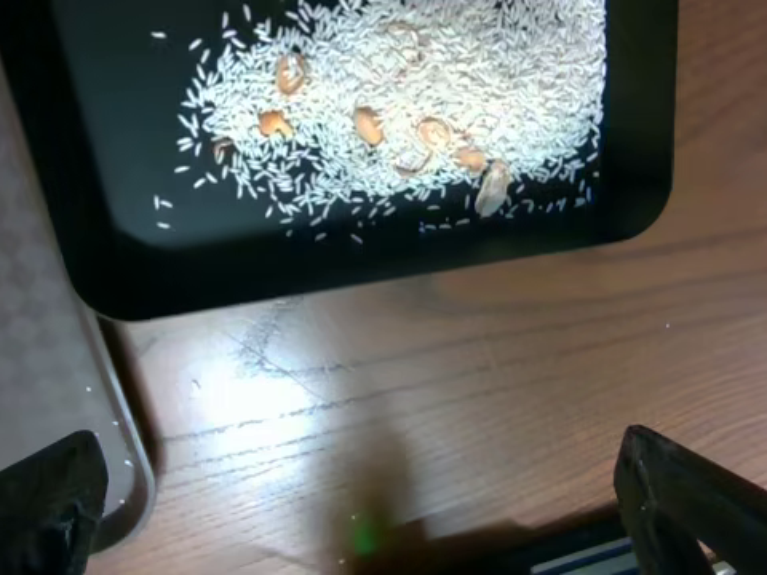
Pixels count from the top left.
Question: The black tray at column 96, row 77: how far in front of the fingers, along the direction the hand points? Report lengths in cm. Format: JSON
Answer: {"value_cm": 18.0}

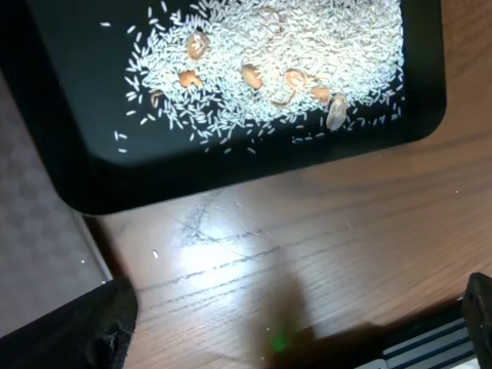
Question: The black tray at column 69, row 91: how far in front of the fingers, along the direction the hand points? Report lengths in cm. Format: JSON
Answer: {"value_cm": 16.4}

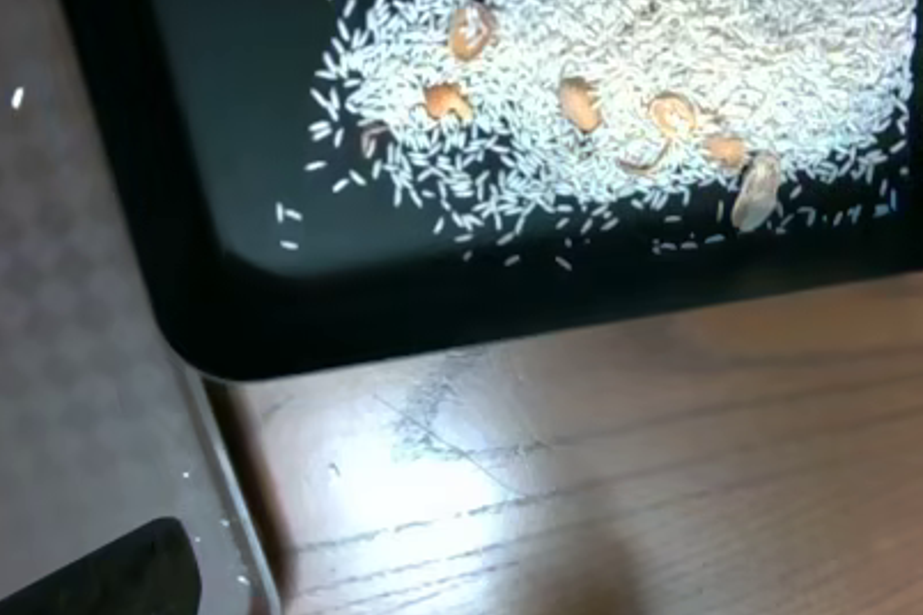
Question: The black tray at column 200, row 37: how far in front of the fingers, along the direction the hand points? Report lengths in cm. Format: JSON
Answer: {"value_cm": 18.2}

